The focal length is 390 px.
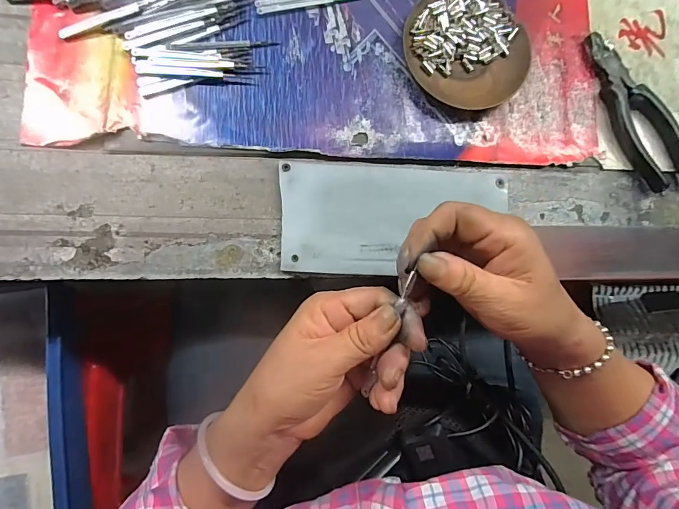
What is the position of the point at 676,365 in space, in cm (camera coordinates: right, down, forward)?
(81.3, 27.0, 95.1)

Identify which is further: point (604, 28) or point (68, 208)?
point (604, 28)

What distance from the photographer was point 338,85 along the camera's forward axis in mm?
350

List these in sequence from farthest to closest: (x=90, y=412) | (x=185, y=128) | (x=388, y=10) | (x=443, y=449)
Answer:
(x=90, y=412) → (x=388, y=10) → (x=185, y=128) → (x=443, y=449)

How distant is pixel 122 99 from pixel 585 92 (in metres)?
0.42

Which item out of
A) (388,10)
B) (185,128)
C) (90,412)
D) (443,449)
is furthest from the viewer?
(90,412)

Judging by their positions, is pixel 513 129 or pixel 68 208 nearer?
pixel 68 208

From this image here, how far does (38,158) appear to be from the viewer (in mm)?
313

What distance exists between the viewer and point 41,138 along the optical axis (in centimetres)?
31.5

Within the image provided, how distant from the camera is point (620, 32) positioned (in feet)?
1.27

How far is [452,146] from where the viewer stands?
356mm

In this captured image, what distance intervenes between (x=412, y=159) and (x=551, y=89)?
0.16 metres

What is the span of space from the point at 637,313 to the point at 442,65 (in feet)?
3.09

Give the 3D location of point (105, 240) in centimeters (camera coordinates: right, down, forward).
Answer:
(-18.9, -1.1, 31.4)

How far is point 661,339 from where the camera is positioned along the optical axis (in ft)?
3.08

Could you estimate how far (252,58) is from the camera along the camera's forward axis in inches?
13.46

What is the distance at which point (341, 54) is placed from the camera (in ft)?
1.16

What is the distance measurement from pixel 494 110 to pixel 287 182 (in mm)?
203

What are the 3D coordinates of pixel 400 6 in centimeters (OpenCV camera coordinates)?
(5.6, -22.8, 36.1)

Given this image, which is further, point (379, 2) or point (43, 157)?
point (379, 2)

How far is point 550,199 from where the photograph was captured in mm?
364

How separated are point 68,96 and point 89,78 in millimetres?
22

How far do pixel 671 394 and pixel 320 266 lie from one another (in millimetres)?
280
